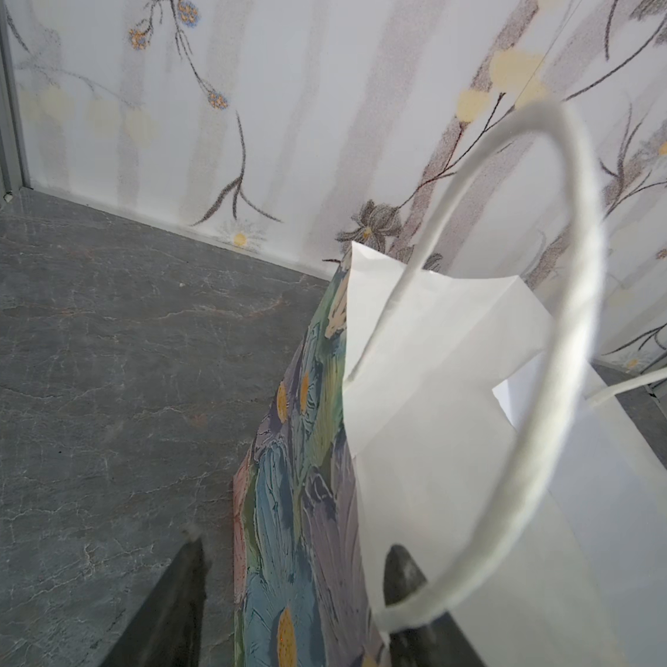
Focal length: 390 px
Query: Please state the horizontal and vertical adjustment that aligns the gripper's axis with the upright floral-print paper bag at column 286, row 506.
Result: Left by 0.1 inches, down by 1.9 inches
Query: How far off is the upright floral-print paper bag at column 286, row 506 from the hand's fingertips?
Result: About 3.0 inches
